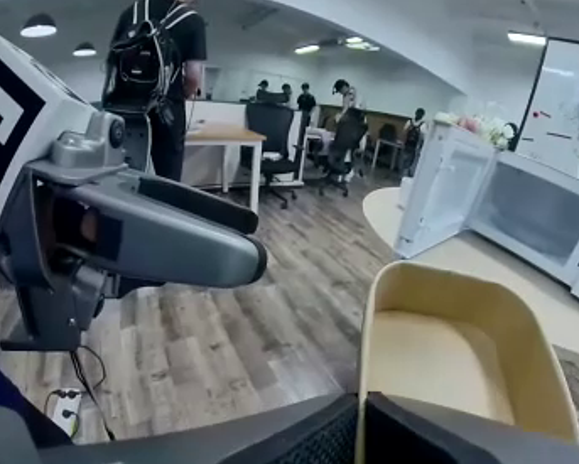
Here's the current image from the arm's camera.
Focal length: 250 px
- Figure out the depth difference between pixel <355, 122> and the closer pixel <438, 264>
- 100.1 inches, approximately.
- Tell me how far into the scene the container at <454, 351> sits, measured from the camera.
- I'd say 5.0 inches.
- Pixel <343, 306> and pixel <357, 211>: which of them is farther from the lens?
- Farther: pixel <357, 211>
